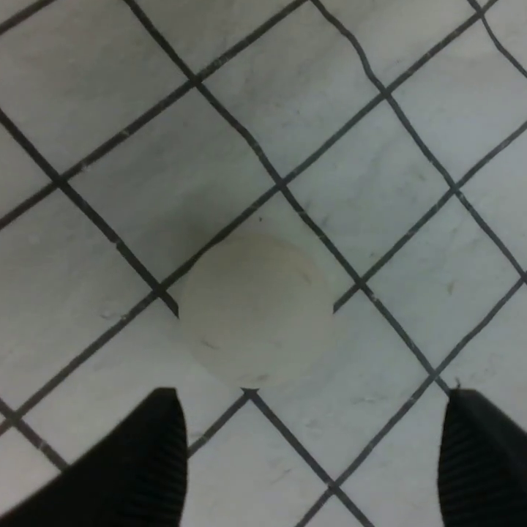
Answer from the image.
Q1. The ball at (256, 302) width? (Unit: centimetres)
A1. 3.7 centimetres

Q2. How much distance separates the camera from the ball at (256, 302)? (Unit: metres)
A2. 0.155 metres

